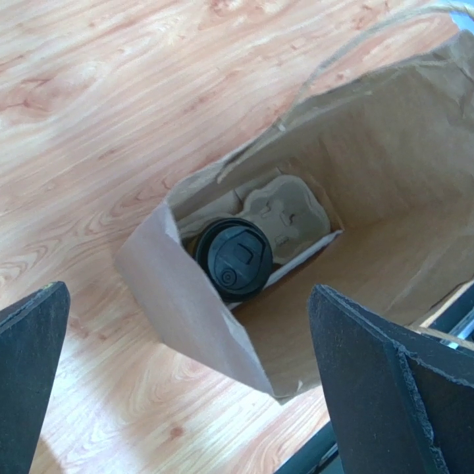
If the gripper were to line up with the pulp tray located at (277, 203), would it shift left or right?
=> I'd say right.
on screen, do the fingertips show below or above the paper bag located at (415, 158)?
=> The fingertips appear below the paper bag located at (415, 158) in the frame.
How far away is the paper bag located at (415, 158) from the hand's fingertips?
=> I estimate 0.325 m.
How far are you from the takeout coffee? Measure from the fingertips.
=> Looks like 0.294 m.
